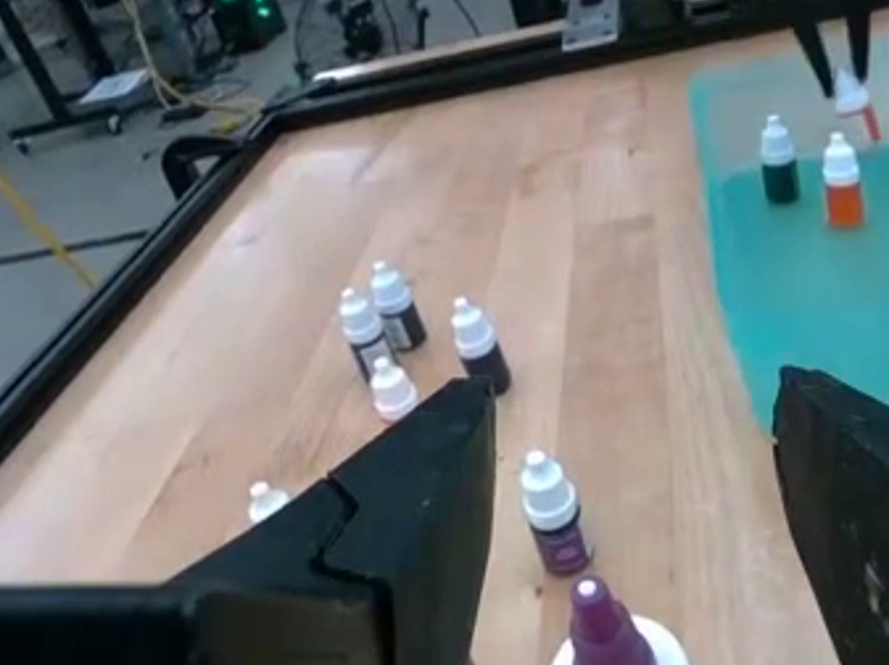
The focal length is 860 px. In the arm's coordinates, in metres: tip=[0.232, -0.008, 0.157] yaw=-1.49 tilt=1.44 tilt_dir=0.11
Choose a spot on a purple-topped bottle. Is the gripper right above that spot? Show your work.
Purple-topped bottle: at (608, 645)
Spot straight below the gripper: below the picture
Gap right in the picture ≈ -0.012 m
Gap up in the picture ≈ 0.008 m
Picture right, in the arm's axes = (cos(yaw), sin(yaw)) = (cos(-1.49), sin(-1.49)) = (0.081, -0.997)
Picture up, in the arm's axes = (-sin(yaw), cos(yaw)) = (0.997, 0.081)
Move = gap right * picture right + gap up * picture up = -0.012 * (0.081, -0.997) + 0.008 * (0.997, 0.081) = (0.007, 0.013) m
Target = tip + move = (0.232, -0.008) + (0.007, 0.013) = (0.239, 0.005) m
Distance to move = sqrt(0.007^2 + 0.013^2) = 0.015 m
Lined up (within 0.02 m)? 0.015 < 0.02, so yes
